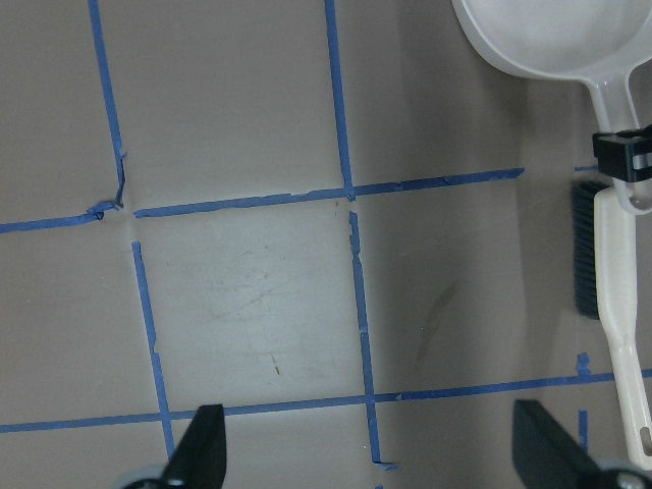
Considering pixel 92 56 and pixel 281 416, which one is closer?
pixel 92 56

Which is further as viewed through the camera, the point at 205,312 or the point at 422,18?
the point at 205,312

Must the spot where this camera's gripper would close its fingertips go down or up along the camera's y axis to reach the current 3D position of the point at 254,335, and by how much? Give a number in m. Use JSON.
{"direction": "down", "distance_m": 0.044}

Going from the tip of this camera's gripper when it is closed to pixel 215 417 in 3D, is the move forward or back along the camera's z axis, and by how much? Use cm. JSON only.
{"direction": "back", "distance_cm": 2.4}

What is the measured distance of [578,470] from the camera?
0.360 ft

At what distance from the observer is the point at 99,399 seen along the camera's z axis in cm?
55.2

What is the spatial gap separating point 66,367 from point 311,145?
0.380 meters

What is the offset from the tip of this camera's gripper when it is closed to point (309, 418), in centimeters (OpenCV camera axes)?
(-3.5, 14.3, 39.0)

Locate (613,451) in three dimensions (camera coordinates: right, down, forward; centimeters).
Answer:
(33.3, 24.0, 54.9)

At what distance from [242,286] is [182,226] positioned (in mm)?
93

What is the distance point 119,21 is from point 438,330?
0.468 m

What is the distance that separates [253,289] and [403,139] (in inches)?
9.09

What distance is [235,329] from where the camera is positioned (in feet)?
1.751

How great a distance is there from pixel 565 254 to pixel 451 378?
18.6cm

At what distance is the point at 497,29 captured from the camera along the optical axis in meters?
0.471

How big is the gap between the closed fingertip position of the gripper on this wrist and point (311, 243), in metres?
0.362

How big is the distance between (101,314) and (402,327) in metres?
0.340

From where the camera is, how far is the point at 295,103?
0.490 metres

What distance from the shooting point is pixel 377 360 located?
537 millimetres

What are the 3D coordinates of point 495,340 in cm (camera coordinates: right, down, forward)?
(18.7, 10.6, 52.9)

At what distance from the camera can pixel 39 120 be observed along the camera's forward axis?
1.636ft

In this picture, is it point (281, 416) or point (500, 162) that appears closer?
point (500, 162)

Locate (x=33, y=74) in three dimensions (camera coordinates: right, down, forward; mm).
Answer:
(-308, -179, 491)

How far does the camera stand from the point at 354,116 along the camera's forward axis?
492 mm

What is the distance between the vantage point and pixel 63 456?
22.26 inches
